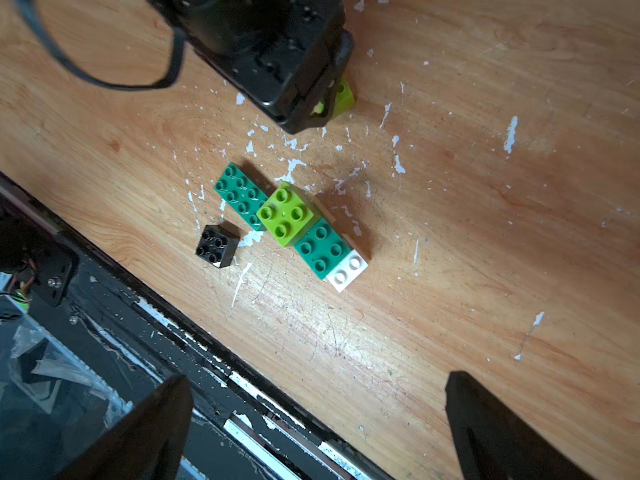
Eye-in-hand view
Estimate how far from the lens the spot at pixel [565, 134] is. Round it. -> Roughly 21 cm.
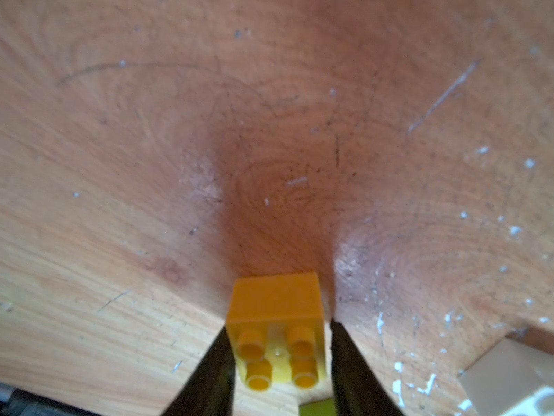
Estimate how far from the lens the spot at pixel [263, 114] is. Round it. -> Roughly 7 cm.
